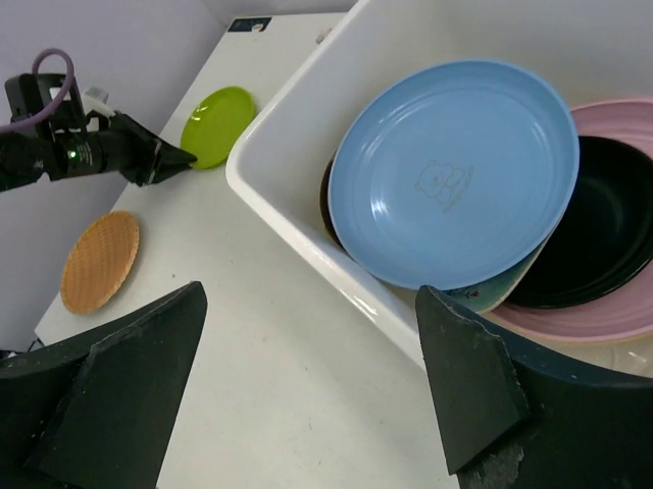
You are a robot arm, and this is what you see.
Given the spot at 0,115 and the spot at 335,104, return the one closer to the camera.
spot at 335,104
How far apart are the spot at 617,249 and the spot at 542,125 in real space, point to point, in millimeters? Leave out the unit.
102
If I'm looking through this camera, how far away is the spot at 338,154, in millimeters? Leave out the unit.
374
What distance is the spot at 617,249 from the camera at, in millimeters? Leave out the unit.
270
